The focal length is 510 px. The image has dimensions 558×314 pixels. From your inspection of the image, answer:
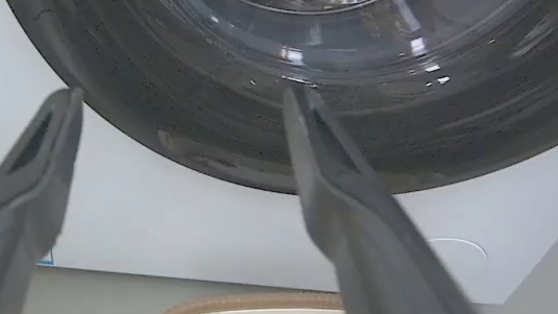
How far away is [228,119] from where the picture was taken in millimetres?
407

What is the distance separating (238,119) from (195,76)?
0.049 m

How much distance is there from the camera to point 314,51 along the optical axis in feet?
1.415

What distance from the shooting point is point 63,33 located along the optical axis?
0.338m

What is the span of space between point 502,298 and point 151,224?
0.423 m

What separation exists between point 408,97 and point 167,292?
0.367 meters

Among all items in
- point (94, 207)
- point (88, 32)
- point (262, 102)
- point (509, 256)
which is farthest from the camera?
point (509, 256)

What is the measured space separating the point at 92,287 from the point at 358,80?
0.400m

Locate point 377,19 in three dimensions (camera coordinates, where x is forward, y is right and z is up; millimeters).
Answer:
(430, 80, 114)

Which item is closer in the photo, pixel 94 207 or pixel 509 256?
pixel 94 207

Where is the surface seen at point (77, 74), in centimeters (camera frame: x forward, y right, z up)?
(36.1, -15.0, 5.9)

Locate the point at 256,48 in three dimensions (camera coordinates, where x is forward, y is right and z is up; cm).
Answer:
(42.3, -2.0, 8.9)

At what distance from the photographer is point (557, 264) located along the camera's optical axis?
788mm

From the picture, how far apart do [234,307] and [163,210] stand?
123mm

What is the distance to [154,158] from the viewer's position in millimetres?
471

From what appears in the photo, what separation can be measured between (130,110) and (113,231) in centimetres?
19.9

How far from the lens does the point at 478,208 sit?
0.551 m

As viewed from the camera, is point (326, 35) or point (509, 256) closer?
point (326, 35)

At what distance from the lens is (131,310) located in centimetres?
59.5

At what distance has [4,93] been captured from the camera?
0.403 metres

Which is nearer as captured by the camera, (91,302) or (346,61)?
(346,61)

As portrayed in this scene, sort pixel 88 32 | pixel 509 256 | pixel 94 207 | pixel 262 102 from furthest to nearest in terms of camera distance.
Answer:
1. pixel 509 256
2. pixel 94 207
3. pixel 262 102
4. pixel 88 32

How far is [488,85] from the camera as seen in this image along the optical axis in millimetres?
407
